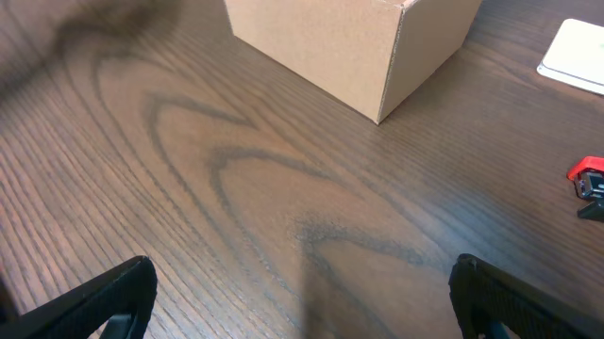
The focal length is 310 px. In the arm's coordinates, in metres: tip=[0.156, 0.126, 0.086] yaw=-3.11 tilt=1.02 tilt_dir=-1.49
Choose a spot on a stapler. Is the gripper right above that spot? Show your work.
Stapler: at (589, 179)
Going straight down, the gripper lands at: (312, 323)
Gap right in the picture ~ 0.182 m
Gap up in the picture ~ 0.080 m
Picture right, in the arm's axes = (cos(yaw), sin(yaw)) = (cos(-3.11), sin(-3.11)) = (-1.000, -0.032)
Picture up, in the arm's axes = (-sin(yaw), cos(yaw)) = (0.032, -1.000)
Move = gap right * picture right + gap up * picture up = 0.182 * (-1.000, -0.032) + 0.080 * (0.032, -1.000) = (-0.179, -0.086) m
New position = tip + move = (0.156, 0.126) + (-0.179, -0.086) = (-0.023, 0.040) m
Length of the move = sqrt((-0.179)**2 + (-0.086)**2) = 0.199 m
Lined up (within 0.02 m)? 0.199 >= 0.02, so no
